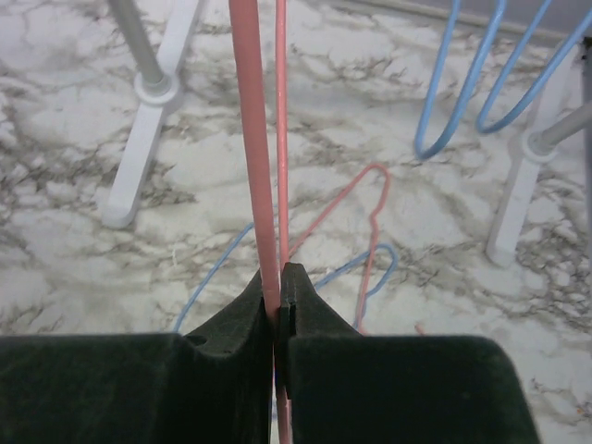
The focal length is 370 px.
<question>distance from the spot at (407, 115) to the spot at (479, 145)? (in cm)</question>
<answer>11.5 cm</answer>
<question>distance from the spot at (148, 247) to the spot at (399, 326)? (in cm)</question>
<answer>33.0 cm</answer>
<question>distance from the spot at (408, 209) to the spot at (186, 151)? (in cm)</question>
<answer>30.6 cm</answer>
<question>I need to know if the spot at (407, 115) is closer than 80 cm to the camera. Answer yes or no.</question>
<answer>yes</answer>
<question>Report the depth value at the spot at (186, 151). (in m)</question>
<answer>0.473 m</answer>
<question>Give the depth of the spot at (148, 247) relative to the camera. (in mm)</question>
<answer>446 mm</answer>
